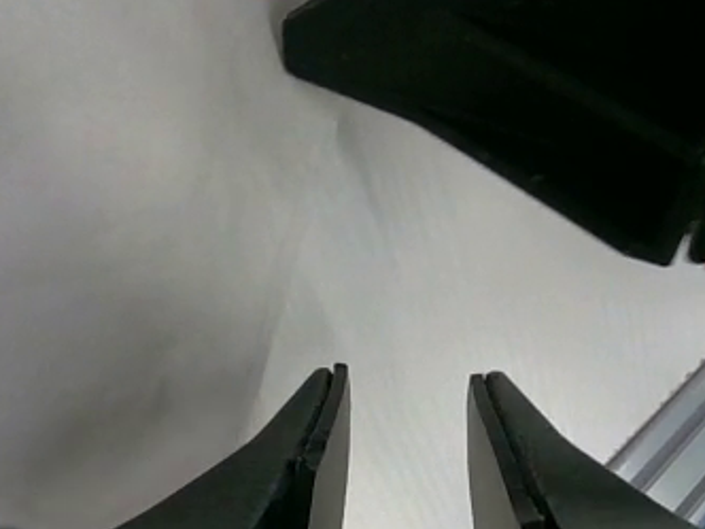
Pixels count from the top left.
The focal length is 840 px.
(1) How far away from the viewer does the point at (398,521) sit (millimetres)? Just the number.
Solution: 205
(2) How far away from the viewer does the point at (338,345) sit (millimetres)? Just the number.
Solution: 186
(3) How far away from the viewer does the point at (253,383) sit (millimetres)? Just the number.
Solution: 174
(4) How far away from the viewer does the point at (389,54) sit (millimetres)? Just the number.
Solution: 145
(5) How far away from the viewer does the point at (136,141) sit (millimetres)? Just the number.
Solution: 152
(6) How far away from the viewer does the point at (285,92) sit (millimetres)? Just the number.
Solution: 169
